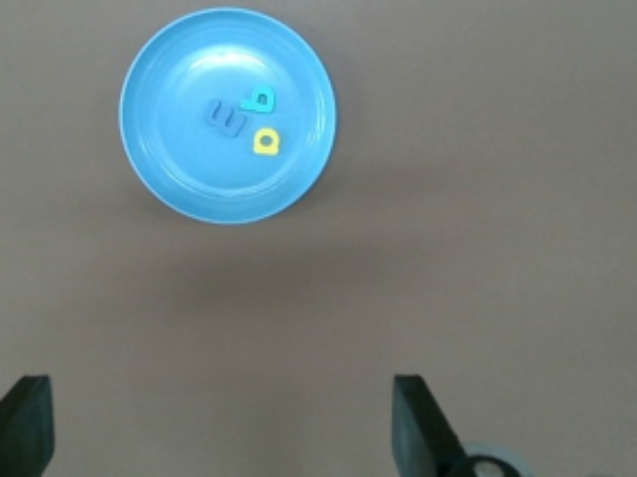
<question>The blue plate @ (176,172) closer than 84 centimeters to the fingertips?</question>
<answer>yes</answer>
